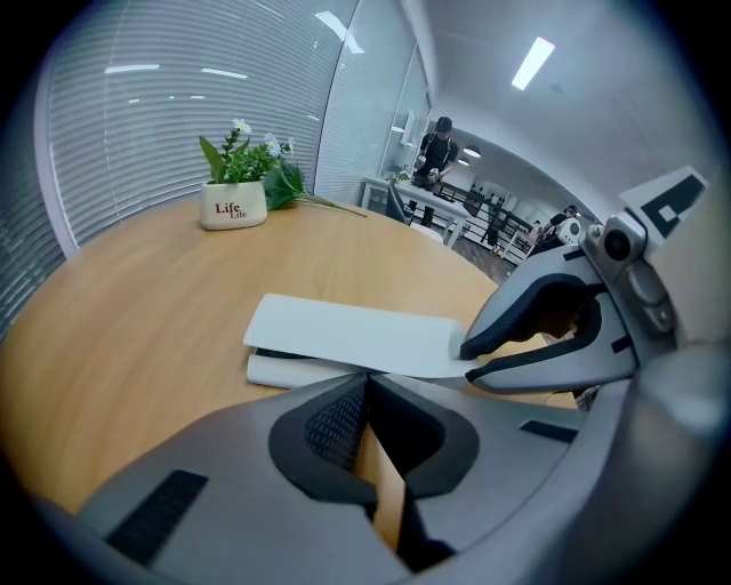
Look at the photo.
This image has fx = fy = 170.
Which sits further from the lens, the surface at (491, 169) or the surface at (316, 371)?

surface at (491, 169)

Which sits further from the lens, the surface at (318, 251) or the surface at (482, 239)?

surface at (482, 239)

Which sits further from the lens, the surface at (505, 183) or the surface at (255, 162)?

surface at (505, 183)

